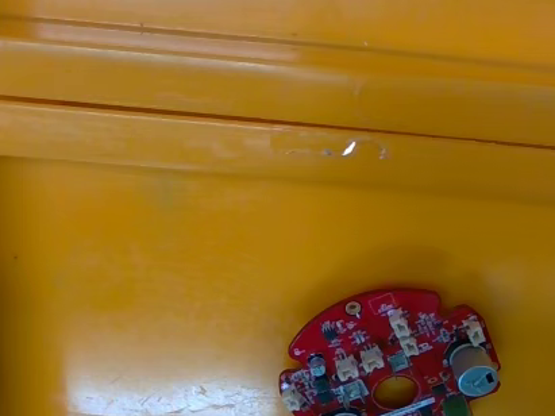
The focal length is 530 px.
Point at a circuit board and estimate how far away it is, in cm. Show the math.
Pixel: (347, 355)
Endpoints: (287, 404), (489, 336)
Size in pixels = sqrt((489 - 287)**2 + (404 - 336)**2) = 213 px
True size ~ 8.9 cm
Depth = focal length * true size / size in pixels = 530 * 8.9 / 213 = 22.1 cm
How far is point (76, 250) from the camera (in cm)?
22.2
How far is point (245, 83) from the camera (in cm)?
13.7
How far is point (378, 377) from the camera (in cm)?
22.5
